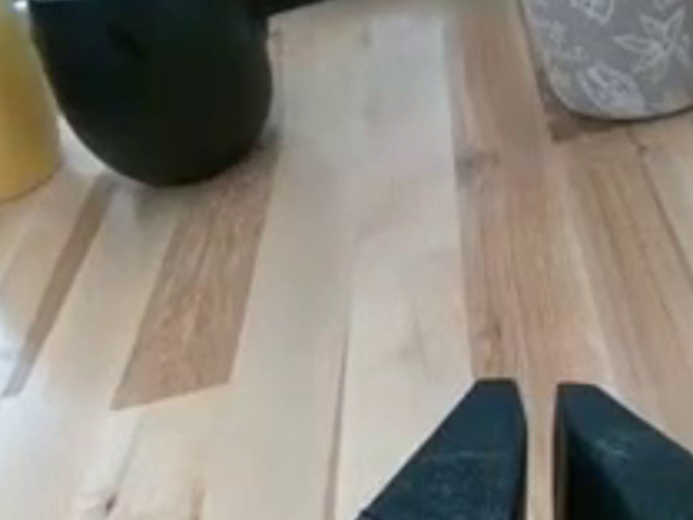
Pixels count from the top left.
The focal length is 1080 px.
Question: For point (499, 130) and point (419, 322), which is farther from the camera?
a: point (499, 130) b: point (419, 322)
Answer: a

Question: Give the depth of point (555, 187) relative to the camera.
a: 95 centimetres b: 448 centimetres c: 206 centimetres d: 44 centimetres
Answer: d

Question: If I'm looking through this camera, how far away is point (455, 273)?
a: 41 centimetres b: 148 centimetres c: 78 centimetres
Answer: a

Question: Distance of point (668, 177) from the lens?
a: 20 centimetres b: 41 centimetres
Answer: b

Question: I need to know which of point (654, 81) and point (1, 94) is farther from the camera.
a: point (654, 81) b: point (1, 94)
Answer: b

